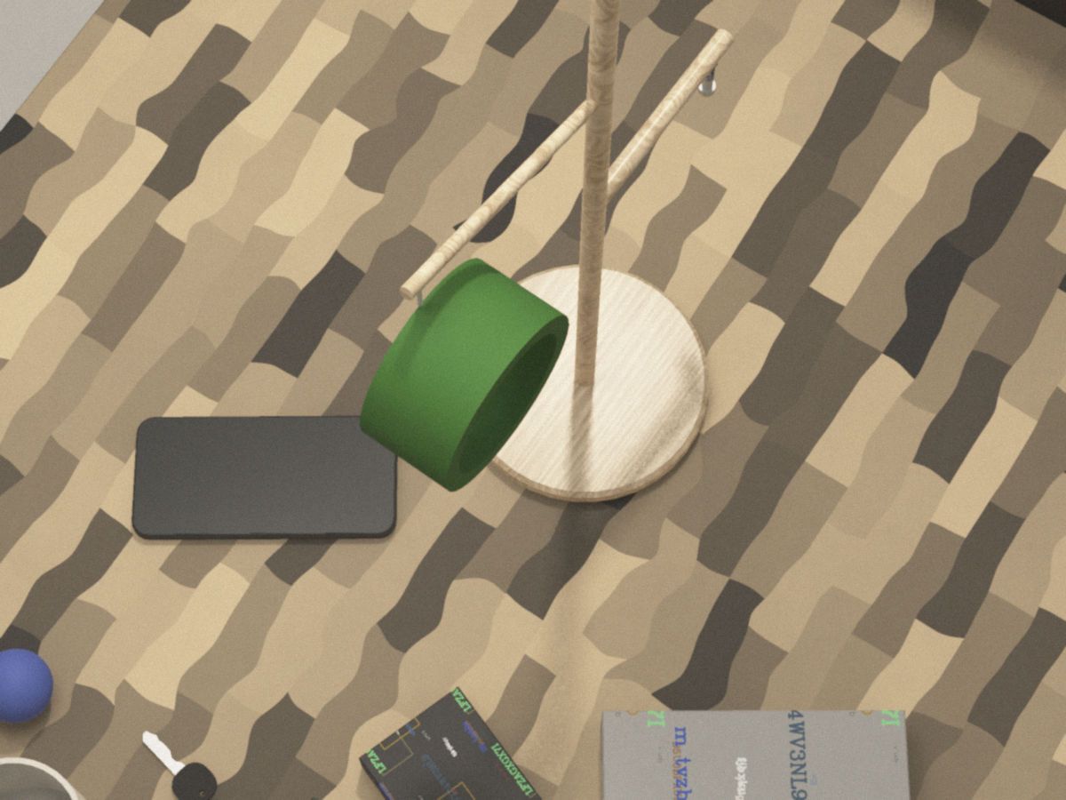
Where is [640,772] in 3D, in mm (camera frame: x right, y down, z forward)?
(61, 211, 1298)

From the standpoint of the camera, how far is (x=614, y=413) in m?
1.397

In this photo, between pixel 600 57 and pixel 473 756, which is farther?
pixel 473 756

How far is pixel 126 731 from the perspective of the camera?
134.4 centimetres

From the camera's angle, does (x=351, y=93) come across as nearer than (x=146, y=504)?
No

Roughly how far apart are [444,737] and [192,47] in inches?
19.40

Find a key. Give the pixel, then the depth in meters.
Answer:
(185, 775), 1.332 meters

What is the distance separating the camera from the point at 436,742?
1314mm

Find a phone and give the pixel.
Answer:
(261,479)

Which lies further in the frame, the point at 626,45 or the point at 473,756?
the point at 626,45

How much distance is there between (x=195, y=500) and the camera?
138.4cm

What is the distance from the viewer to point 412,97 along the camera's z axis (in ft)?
4.878

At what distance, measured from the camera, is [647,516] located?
1.389 meters

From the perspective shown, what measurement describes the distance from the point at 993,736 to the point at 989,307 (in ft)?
0.892

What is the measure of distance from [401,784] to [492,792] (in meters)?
0.052

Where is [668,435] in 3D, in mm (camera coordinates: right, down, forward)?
(82, 21, 1392)

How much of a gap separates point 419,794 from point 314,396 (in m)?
0.262

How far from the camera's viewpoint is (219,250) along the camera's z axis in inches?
57.08

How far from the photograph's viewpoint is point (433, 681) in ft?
4.443
